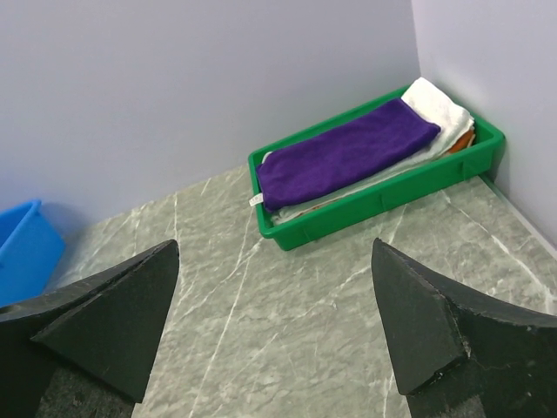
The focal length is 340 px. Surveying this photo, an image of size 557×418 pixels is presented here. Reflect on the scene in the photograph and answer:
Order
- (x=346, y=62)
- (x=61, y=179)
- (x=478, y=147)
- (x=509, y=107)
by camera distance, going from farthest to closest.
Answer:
(x=61, y=179)
(x=346, y=62)
(x=478, y=147)
(x=509, y=107)

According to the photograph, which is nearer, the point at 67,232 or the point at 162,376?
the point at 162,376

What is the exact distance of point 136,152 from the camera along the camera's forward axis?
75.0 cm

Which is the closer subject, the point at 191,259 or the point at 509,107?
the point at 509,107

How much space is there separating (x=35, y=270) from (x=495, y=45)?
91.4 cm

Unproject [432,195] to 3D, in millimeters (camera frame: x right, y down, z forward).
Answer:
(224, -18, 518)

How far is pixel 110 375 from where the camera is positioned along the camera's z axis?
0.09 metres

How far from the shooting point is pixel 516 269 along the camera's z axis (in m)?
0.39

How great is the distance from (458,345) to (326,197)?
0.47 meters

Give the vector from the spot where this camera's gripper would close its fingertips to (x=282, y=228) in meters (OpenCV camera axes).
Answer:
(0.001, 0.012, 0.351)

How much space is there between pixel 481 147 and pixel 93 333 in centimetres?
51.3

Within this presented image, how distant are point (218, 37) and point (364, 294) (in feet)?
1.68

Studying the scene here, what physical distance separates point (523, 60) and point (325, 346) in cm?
40.5

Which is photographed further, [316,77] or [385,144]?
[316,77]

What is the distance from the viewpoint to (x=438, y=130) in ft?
1.70

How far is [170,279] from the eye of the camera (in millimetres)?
139

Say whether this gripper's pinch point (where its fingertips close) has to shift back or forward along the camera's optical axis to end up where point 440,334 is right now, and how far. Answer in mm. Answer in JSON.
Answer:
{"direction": "back", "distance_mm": 66}

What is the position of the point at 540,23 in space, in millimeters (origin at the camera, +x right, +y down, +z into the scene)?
(258, -186, 343)

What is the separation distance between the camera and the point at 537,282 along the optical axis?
1.230ft

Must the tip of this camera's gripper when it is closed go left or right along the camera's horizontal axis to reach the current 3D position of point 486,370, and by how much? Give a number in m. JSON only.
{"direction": "right", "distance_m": 0.043}

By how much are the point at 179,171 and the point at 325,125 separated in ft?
1.15

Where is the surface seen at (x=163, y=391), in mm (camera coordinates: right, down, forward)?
(-163, 245, 452)

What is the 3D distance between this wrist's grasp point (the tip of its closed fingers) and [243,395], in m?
0.34

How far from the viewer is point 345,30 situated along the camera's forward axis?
634 millimetres

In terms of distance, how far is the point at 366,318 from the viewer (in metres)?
0.42

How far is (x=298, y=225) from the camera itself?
1.648 feet

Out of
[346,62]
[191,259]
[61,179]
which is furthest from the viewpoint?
[61,179]
